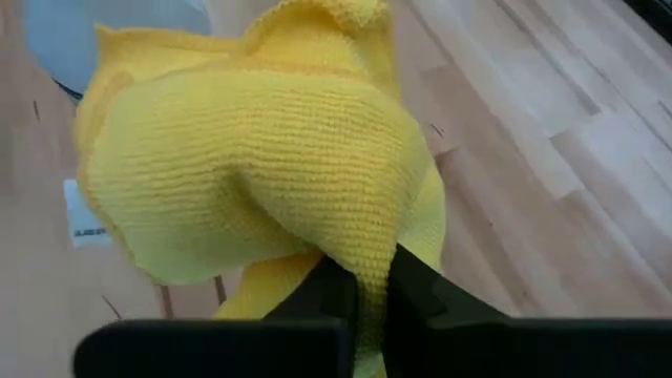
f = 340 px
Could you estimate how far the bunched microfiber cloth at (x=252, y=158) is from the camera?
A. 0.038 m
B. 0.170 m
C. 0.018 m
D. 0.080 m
D
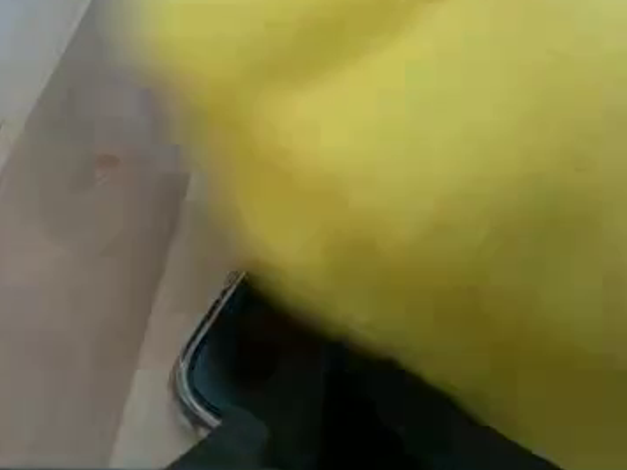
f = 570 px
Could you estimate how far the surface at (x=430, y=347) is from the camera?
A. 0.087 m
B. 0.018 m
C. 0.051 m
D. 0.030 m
A
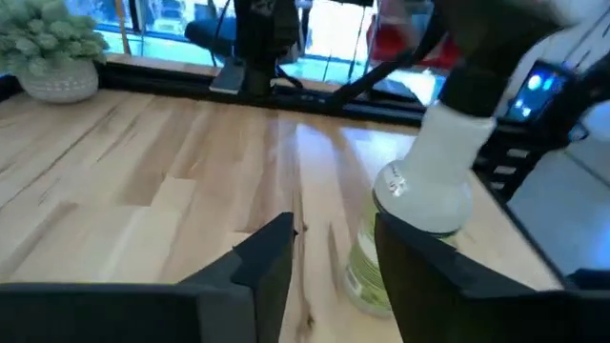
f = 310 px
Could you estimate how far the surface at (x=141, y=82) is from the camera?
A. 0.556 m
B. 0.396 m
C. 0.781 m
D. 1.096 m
A
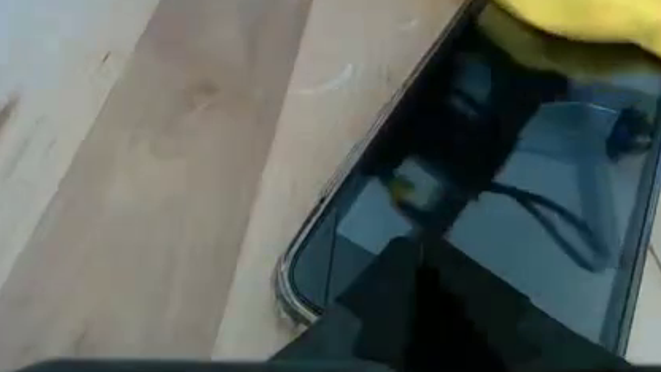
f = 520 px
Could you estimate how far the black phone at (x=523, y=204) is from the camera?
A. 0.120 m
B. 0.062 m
A
